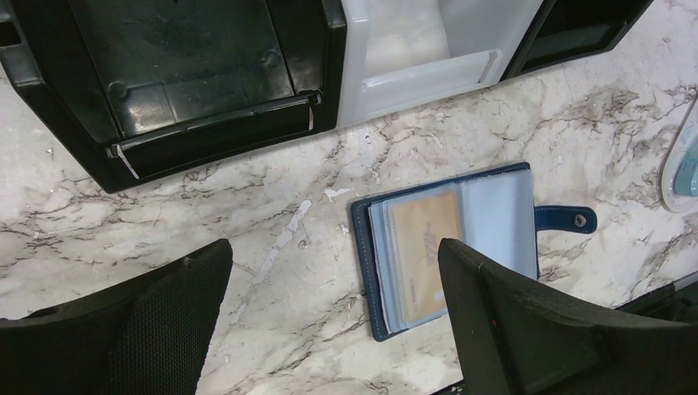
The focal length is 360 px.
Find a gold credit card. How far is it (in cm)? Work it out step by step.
Pixel: (425, 221)
Edge pixels: (422, 199), (436, 312)
Size in the image = sqrt((436 - 422)^2 + (312 - 199)^2) = 114 px
Actual size ≈ 8.6 cm
Depth = focal length * actual size / size in the image = 360 * 8.6 / 114 = 27.2 cm
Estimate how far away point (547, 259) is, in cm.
31.8
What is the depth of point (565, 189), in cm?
31.8
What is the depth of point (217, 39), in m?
0.20
